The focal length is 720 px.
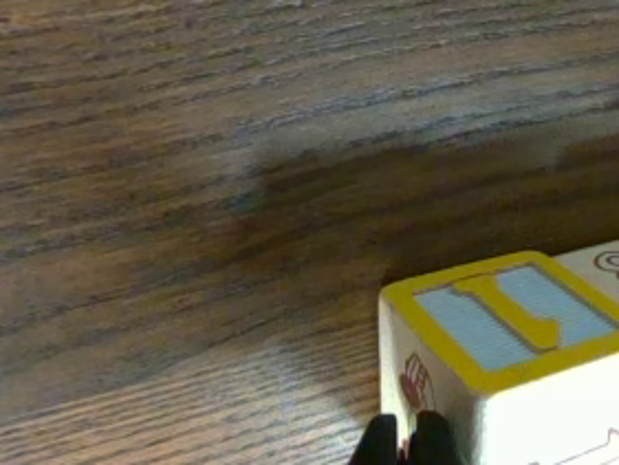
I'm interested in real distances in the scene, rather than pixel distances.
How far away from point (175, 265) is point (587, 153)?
6.8 cm

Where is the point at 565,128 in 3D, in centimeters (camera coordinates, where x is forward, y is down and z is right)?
(11.1, -1.7, 4.1)

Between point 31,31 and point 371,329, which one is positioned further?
point 371,329

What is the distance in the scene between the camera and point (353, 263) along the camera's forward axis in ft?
0.352

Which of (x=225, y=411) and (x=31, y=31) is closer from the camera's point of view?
(x=31, y=31)

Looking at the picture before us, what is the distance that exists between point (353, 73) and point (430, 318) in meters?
0.036

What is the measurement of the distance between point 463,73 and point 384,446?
53mm

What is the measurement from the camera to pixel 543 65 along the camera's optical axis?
0.105 meters

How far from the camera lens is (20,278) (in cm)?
9.3

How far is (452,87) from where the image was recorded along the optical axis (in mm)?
102

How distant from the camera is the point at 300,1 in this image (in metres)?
0.090

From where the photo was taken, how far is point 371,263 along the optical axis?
108 millimetres

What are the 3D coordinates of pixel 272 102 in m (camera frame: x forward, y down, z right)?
(0.094, -0.017, -0.005)

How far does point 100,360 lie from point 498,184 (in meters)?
0.063

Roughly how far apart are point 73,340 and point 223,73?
4.0cm

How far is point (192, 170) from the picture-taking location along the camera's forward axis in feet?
0.310

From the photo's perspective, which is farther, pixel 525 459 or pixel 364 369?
pixel 364 369

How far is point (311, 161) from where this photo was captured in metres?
0.099

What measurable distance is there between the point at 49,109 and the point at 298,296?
4.2 centimetres

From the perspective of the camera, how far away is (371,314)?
0.112 meters

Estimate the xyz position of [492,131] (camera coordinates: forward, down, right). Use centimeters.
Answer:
(10.6, -1.6, 2.8)
